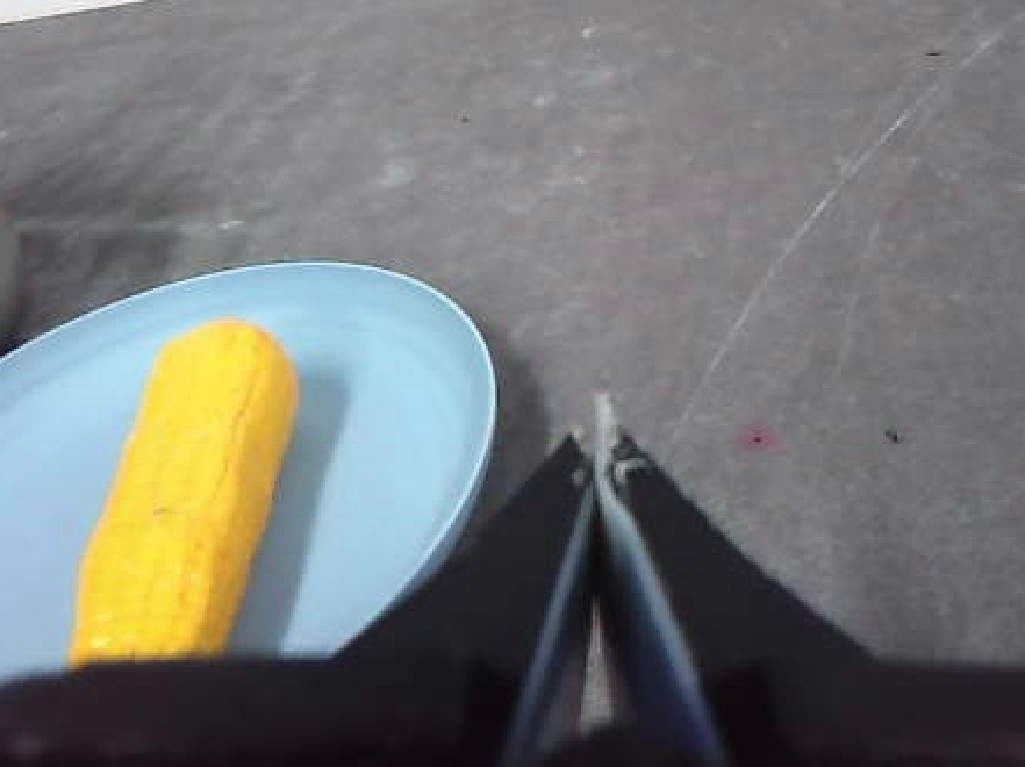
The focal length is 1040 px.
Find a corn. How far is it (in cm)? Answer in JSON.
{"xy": [194, 489], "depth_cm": 26.7}
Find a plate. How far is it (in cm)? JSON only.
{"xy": [407, 400], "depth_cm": 33.3}
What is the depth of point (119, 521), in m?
0.26
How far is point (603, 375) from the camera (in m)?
0.33
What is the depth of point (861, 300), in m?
0.34
